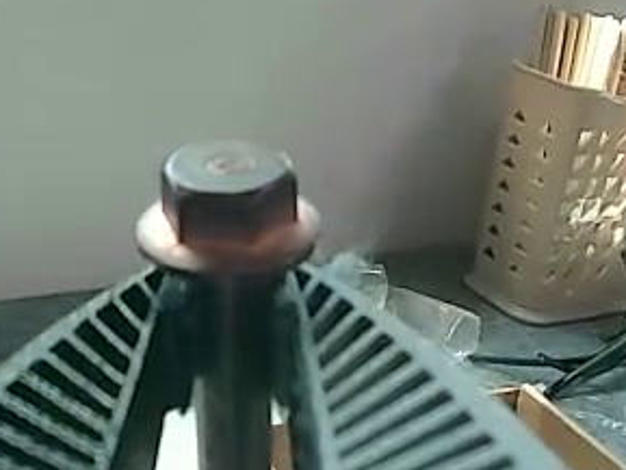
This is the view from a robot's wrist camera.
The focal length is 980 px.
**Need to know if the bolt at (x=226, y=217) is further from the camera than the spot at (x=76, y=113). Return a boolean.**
False

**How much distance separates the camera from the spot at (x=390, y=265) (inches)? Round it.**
Approximately 27 in.

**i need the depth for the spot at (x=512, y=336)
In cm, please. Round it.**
I'd estimate 63 cm.

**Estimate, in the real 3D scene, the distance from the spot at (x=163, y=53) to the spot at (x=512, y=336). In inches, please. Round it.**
Best guess: 11 in.

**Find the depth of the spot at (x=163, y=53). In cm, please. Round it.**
54 cm.

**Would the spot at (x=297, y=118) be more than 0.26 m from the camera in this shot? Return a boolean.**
True

